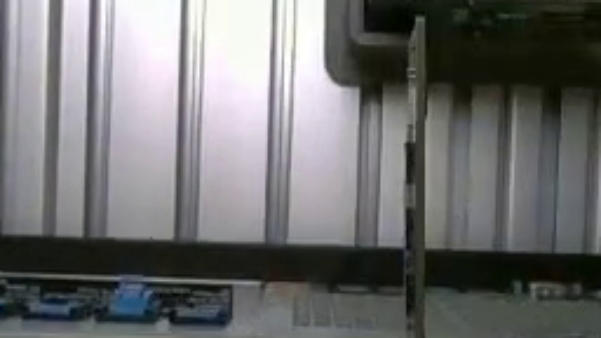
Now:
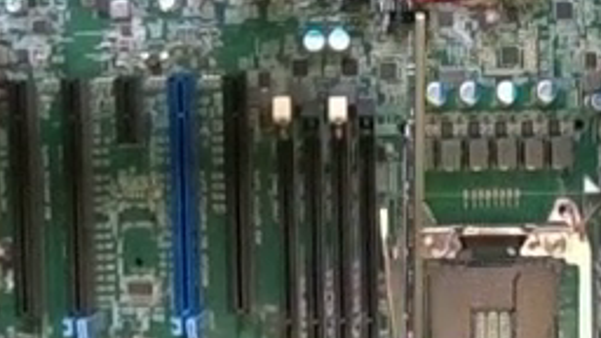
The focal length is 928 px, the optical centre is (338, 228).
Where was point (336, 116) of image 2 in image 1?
out of view
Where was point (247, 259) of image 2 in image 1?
out of view
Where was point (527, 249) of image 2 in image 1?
out of view
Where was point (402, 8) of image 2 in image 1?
out of view
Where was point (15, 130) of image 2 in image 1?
out of view
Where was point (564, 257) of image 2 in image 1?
out of view
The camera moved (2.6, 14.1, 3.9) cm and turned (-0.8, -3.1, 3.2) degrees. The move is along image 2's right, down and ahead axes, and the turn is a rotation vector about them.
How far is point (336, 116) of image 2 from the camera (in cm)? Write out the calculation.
Match in image 1: out of view, so can't triangulate
Depth: about 33.4 cm
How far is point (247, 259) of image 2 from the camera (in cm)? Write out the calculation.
Match in image 1: out of view, so can't triangulate
Depth: about 35.3 cm
